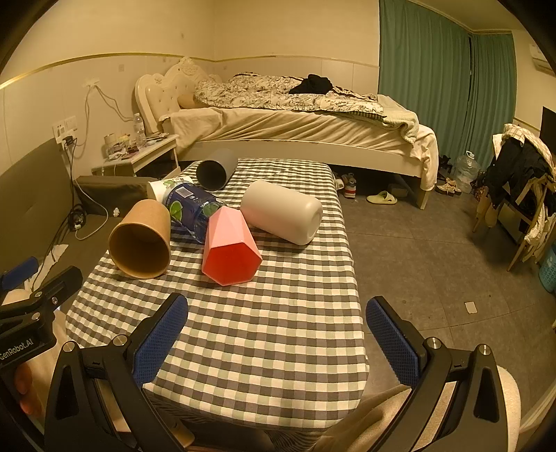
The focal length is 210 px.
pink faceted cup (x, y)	<229, 247>
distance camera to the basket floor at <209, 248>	Not found
